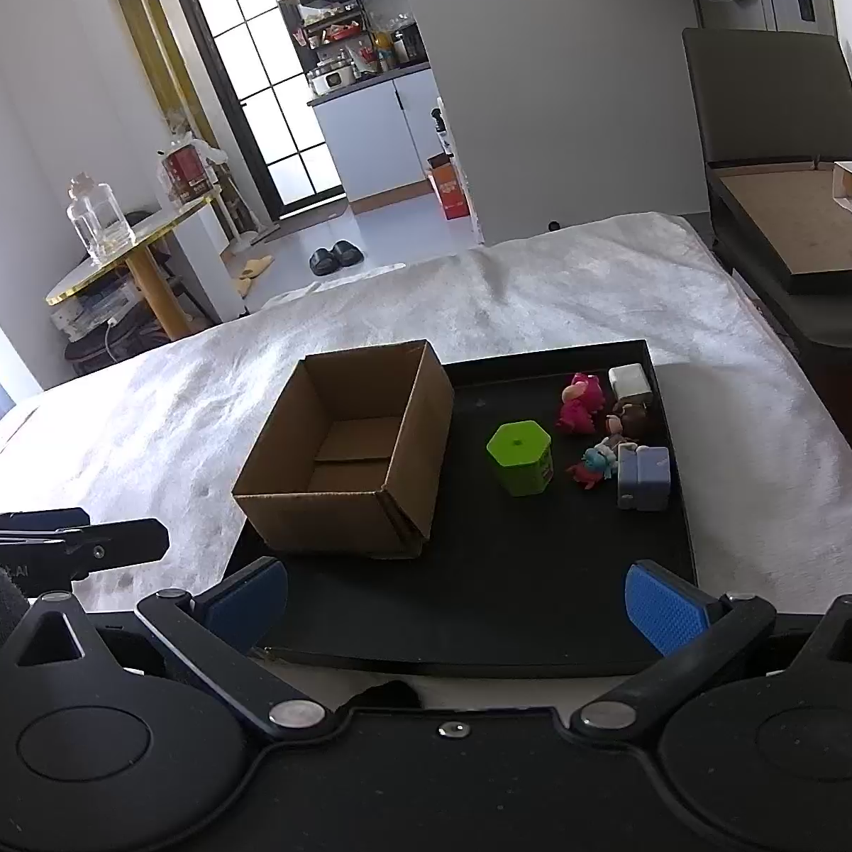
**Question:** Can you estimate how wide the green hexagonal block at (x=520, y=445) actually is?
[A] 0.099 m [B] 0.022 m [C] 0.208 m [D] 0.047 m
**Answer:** [D]

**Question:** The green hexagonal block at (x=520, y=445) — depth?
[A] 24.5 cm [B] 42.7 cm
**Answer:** [B]

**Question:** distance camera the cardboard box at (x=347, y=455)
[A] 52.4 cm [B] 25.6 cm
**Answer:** [A]

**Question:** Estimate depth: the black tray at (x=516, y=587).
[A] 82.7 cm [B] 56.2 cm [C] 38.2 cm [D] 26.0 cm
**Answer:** [C]

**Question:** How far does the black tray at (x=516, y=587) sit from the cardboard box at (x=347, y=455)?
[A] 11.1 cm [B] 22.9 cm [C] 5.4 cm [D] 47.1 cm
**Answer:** [B]

